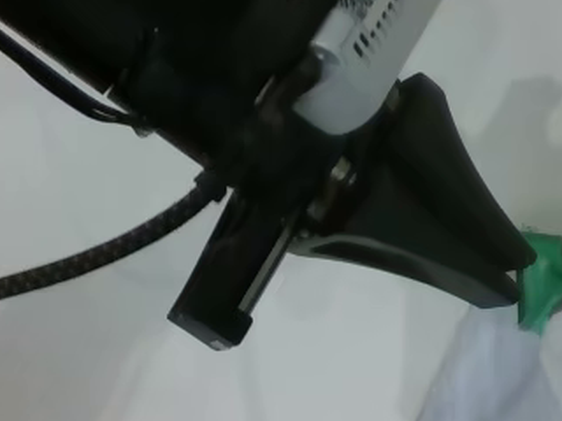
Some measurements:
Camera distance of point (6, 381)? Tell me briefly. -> The camera sees point (6, 381) at a depth of 551 mm.
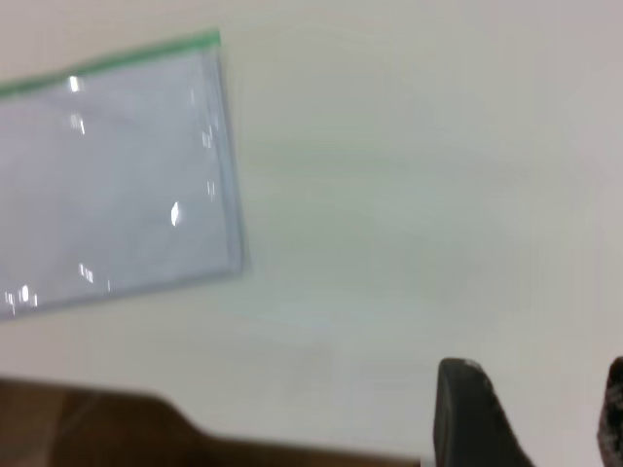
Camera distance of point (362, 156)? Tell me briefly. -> The camera sees point (362, 156) at a depth of 536 mm.
